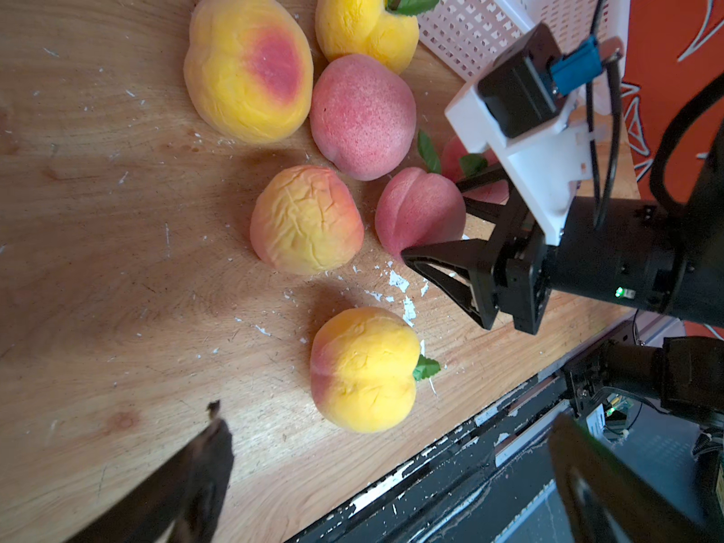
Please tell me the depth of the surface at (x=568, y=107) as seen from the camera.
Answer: 5.0 in
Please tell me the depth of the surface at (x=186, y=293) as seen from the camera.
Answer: 8.2 in
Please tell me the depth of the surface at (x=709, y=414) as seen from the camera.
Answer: 12.4 in
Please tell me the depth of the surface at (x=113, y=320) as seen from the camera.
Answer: 7.6 in
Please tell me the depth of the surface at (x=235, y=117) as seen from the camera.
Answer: 7.0 in
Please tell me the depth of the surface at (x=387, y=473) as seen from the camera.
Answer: 10.4 in
